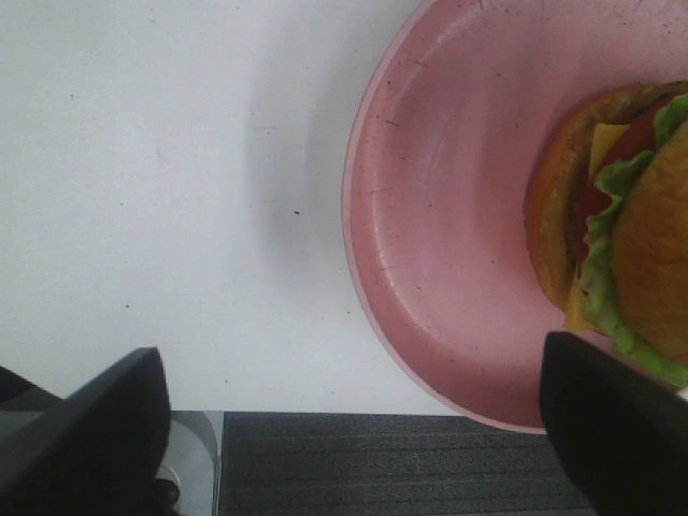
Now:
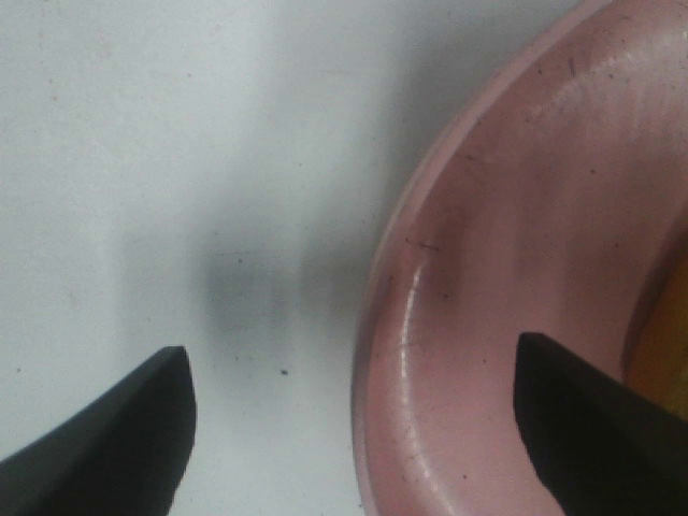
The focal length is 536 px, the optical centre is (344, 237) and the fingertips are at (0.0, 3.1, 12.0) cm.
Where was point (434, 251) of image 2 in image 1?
[394, 125]
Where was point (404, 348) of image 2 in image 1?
[376, 193]
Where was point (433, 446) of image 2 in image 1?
[397, 263]
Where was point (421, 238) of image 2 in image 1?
[385, 116]
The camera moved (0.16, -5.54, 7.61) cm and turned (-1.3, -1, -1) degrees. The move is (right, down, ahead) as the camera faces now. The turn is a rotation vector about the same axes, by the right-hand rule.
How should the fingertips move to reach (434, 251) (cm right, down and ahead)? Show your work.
Same point in image 1: (394, 125)
Lens distortion: small
Without the rotation = (394, 125) rotated by (1.3, 1, 1) degrees = (406, 113)
Disparity in y = 113 - 251 = -138 px
Pixels from centre = 113 - 237 = -124 px
Depth = (focal length * move down - pixels from centre * move ahead) / disparity = (536 * (-5.54) - (-124) * 7.61) / (-138) = (-2969.44 - (-943.64)) / (-138) = -2025.8 / (-138) = 14.7 cm
Right of the camera = (x - centre x) * depth / focal length = (434 - 344) * 14.7 / 536 = 2.5 cm
Down from the camera = (y - centre y) * depth / focal length = (251 - 237) * 14.7 / 536 = 0.4 cm
Offset = (right, down, depth) - fingertips = (2.5, 0.4, 14.7) - (0.0, 3.1, 12.0) = (2.5, -2.7, 2.7) cm
Is that point where the fingertips would close? no
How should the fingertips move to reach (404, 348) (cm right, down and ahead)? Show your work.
Same point in image 1: (376, 193)
Lens distortion: small
Without the rotation = (376, 193) rotated by (1.3, 1, 1) degrees = (386, 181)
Disparity in y = 181 - 348 = -167 px
Pixels from centre = 181 - 237 = -56 px
Depth = (focal length * move down - pixels from centre * move ahead) / disparity = (536 * (-5.54) - (-56) * 7.61) / (-167) = (-2969.44 - (-426.16)) / (-167) = -2543.28 / (-167) = 15.2 cm
Right of the camera = (x - centre x) * depth / focal length = (404 - 344) * 15.2 / 536 = 1.7 cm
Down from the camera = (y - centre y) * depth / focal length = (348 - 237) * 15.2 / 536 = 3.1 cm
Offset = (right, down, depth) - fingertips = (1.7, 3.1, 15.2) - (0.0, 3.1, 12.0) = (1.7, 0.0, 3.2) cm
Is that point where the fingertips would close? no
